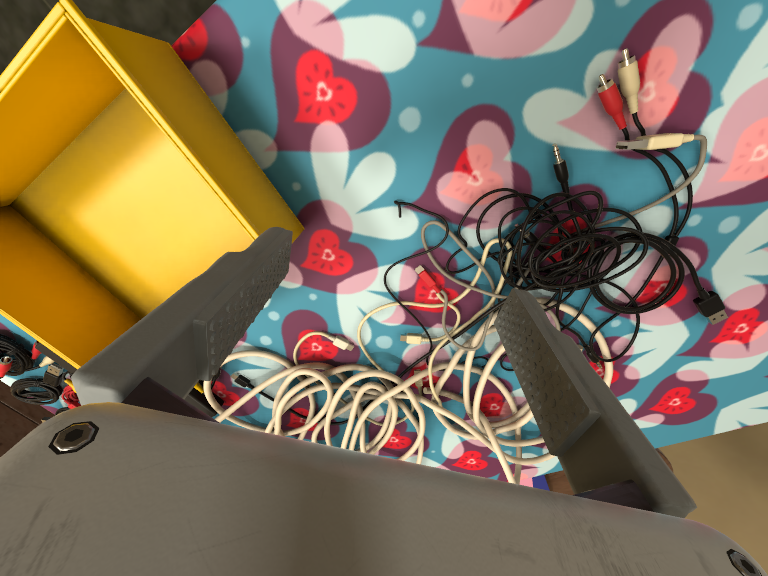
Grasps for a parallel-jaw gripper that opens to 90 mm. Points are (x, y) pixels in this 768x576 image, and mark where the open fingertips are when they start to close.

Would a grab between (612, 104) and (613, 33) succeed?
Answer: No

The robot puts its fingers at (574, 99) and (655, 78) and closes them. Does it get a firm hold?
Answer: Yes

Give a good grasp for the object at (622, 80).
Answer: [[608, 168], [664, 45]]

